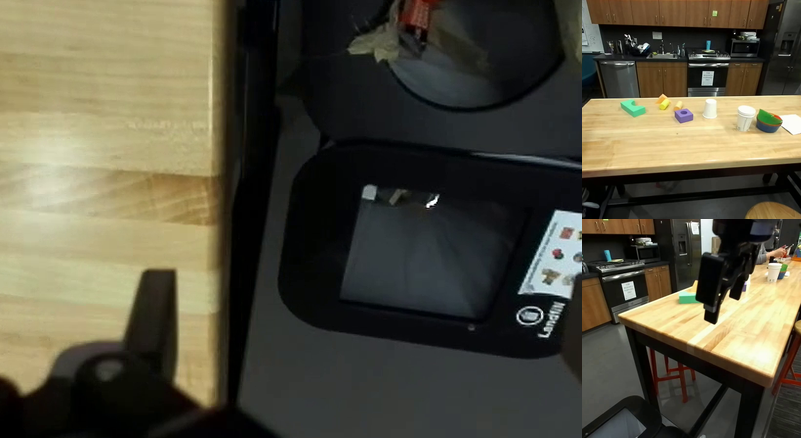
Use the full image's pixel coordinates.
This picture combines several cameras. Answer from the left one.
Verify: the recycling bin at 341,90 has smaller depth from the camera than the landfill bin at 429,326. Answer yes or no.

yes

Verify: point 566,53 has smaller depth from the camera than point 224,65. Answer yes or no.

no

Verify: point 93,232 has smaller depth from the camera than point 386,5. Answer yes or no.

yes

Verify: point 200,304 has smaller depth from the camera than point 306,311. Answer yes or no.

yes

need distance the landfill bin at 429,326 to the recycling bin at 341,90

35.2 centimetres

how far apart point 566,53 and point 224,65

54.1 centimetres

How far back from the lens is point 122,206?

32.9 centimetres

